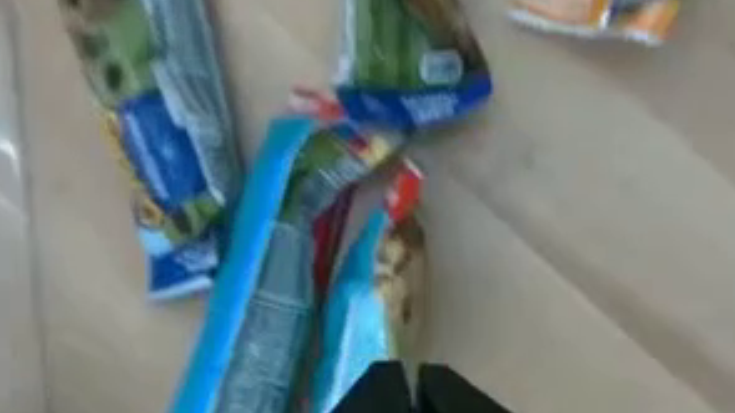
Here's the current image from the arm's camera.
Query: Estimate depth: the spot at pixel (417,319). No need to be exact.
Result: 193 mm
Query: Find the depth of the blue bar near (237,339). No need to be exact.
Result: 188 mm
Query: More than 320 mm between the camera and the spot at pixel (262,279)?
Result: no
